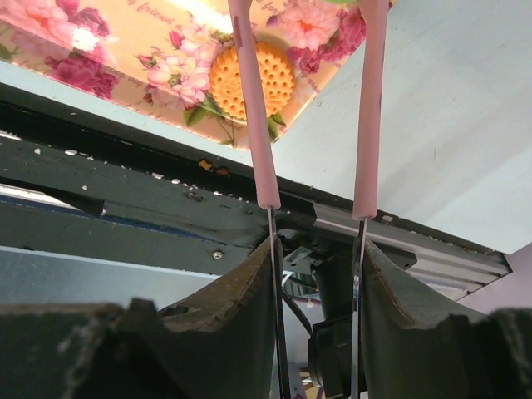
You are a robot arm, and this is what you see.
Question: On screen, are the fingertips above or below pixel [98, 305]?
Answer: above

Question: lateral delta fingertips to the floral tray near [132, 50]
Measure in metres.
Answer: 0.095 metres left

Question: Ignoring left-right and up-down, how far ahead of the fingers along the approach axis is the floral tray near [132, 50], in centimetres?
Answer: 9.5 centimetres

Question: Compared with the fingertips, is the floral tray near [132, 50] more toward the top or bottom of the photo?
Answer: top

